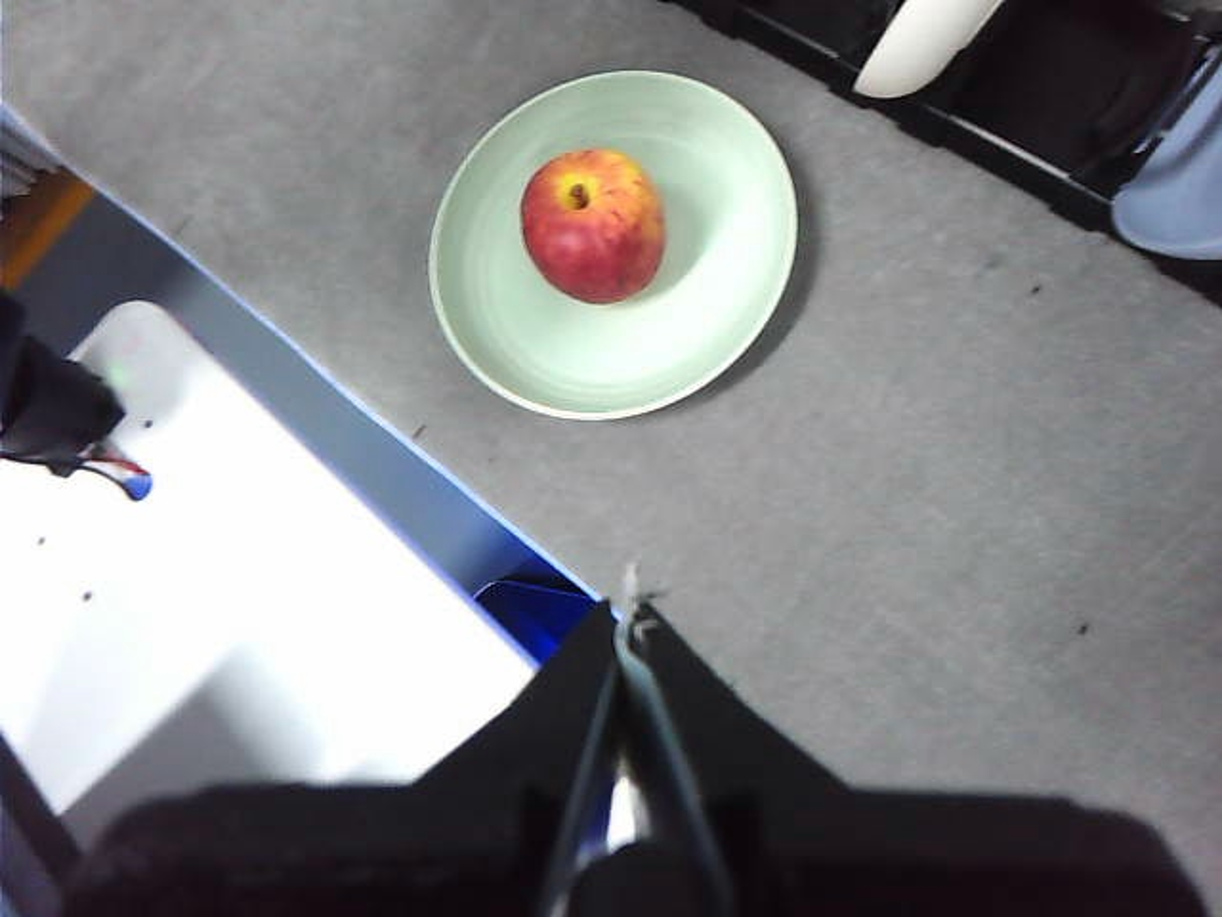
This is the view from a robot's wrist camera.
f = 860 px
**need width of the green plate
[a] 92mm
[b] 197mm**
[b]

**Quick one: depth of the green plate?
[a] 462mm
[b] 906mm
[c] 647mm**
[a]

